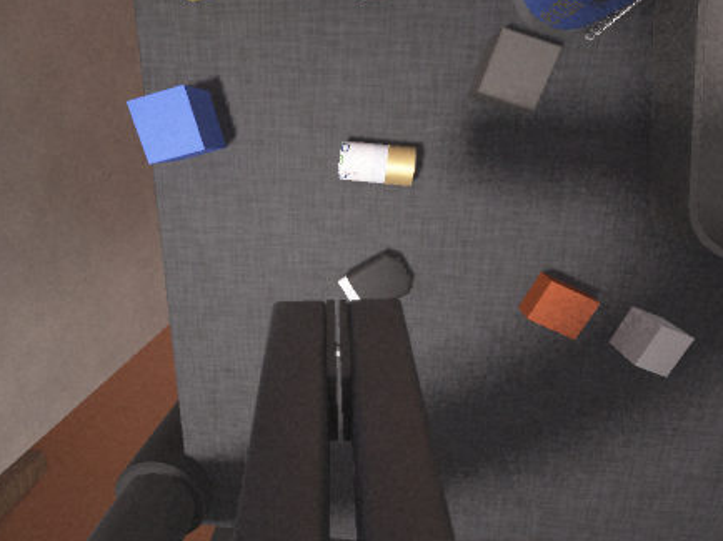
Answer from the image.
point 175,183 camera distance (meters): 0.306
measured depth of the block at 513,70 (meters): 0.242
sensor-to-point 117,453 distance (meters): 1.353
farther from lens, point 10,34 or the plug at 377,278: point 10,34
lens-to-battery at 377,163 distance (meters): 0.271
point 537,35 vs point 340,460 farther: point 340,460
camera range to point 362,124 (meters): 0.288
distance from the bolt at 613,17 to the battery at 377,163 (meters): 0.168
